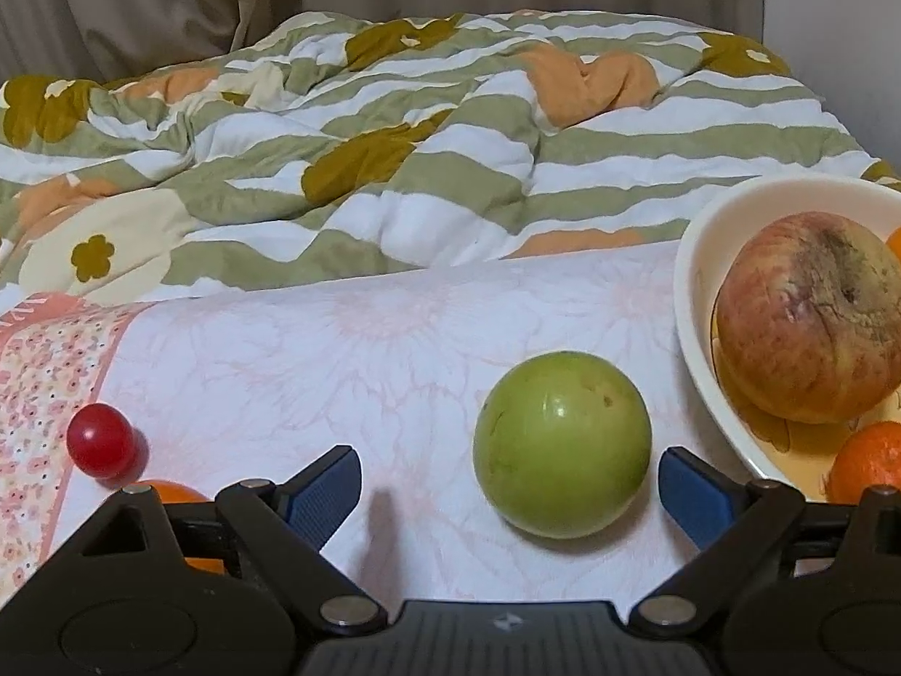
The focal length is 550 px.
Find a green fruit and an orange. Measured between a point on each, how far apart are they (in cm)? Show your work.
Green fruit: pixel (564, 427), depth: about 13.7 cm
Orange: pixel (883, 453), depth: about 13.2 cm
Difference in the image plane: about 10.0 cm
Depth difference = 13.7 - 13.2 = 0.5 cm
Distance = sqrt(difference in the image plane^2 + depth difference^2) = sqrt(10.0^2 + 0.5^2) = 10.0 cm
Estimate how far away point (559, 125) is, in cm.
68.7
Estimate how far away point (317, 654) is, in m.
0.048
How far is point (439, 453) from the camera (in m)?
0.183
